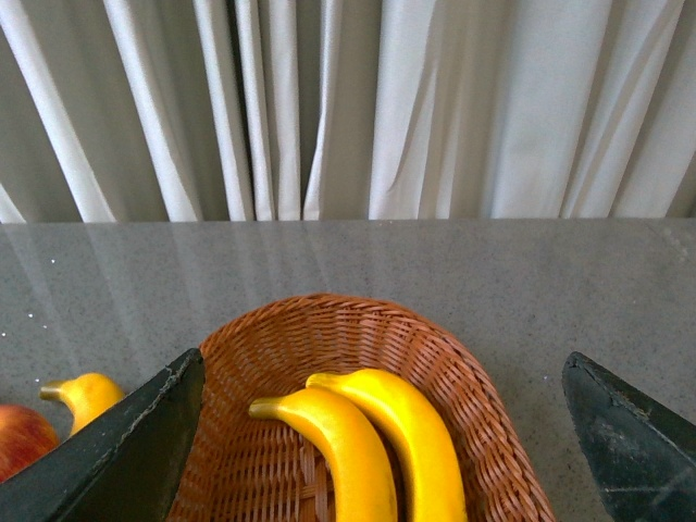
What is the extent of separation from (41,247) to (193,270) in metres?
0.24

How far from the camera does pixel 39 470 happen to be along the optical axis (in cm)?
6.2

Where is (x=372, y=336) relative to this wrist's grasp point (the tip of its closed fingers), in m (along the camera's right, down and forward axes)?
(0.014, 0.040, 0.287)

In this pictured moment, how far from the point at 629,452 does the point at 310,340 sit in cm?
32.9

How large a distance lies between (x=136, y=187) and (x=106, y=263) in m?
0.16

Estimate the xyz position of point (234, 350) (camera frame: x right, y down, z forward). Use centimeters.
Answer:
(-9.5, 7.1, 36.1)

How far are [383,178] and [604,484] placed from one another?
0.55m

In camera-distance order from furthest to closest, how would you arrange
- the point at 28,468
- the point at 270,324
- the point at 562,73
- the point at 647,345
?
1. the point at 562,73
2. the point at 647,345
3. the point at 270,324
4. the point at 28,468

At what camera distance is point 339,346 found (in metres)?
0.40

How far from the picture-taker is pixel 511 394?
1.258 ft

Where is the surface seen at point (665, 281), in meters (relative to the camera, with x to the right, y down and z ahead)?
(0.384, 0.018, 0.520)

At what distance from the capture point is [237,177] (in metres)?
0.63

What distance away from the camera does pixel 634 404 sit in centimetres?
7.9

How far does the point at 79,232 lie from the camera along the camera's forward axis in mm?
647

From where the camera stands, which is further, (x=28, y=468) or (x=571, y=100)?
(x=571, y=100)

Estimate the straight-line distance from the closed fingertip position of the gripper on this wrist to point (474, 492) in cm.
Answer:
23.2

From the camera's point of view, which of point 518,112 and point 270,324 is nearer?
point 270,324

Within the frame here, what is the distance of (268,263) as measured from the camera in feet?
1.86

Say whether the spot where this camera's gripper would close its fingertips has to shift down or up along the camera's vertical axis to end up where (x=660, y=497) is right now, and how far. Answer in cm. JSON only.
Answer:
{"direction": "down", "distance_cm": 1.7}

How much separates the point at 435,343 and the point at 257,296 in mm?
239

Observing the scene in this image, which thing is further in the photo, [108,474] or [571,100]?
[571,100]

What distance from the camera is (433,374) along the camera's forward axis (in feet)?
1.15

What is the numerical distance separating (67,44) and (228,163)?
0.799 feet

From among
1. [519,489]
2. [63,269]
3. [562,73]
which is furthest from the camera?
[63,269]

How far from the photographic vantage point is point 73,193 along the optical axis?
0.65 metres

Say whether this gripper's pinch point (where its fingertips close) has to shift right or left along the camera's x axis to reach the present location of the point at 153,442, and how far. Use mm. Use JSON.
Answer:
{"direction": "left", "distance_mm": 42}

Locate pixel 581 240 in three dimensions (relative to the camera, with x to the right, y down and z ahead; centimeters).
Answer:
(32.7, -3.5, 60.3)
